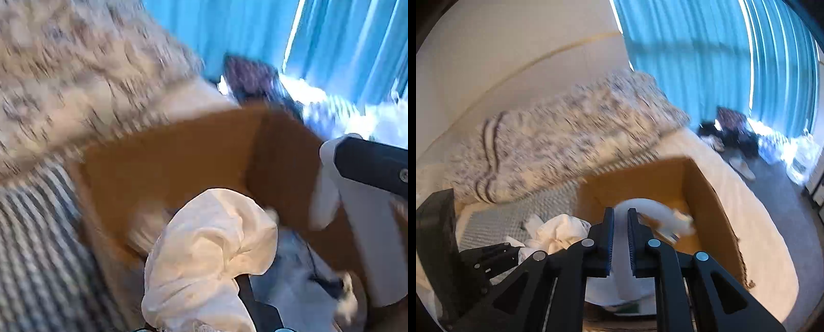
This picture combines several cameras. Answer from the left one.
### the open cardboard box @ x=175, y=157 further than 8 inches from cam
yes

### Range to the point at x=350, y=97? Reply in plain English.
Approximately 73.6 inches.

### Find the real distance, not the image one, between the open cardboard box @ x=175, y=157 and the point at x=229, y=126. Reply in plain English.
That's roughly 2.7 inches.

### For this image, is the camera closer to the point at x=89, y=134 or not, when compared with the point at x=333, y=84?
yes

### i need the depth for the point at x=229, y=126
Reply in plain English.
About 12.7 inches from the camera.

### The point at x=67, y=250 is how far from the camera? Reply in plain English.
It's about 12.6 inches away.

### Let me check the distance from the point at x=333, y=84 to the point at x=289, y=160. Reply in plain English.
76.9 inches or so.

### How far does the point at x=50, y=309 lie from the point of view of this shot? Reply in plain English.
About 10.4 inches.

